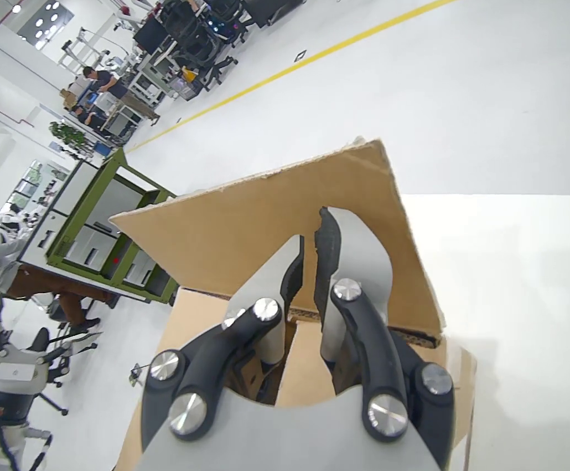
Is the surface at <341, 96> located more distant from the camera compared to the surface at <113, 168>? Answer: Yes.
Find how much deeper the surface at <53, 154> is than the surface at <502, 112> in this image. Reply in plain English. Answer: Depth difference is 12.9 ft.
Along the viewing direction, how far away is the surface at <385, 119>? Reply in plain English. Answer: The camera is 4.3 ft from the surface at <385, 119>.
